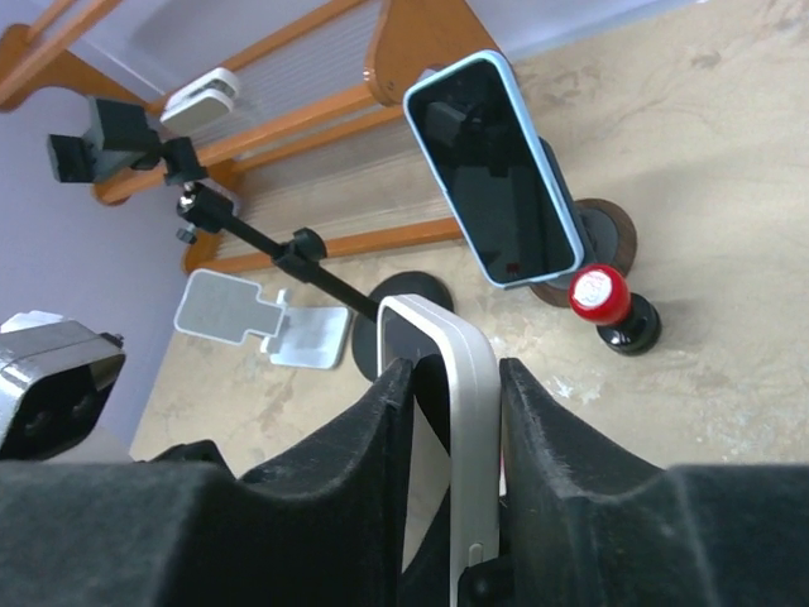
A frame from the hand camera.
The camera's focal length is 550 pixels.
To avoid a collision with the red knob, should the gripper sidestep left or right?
Left.
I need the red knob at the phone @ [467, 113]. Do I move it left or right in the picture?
Left.
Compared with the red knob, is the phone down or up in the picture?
Up.
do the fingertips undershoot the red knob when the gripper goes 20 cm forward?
Nope.
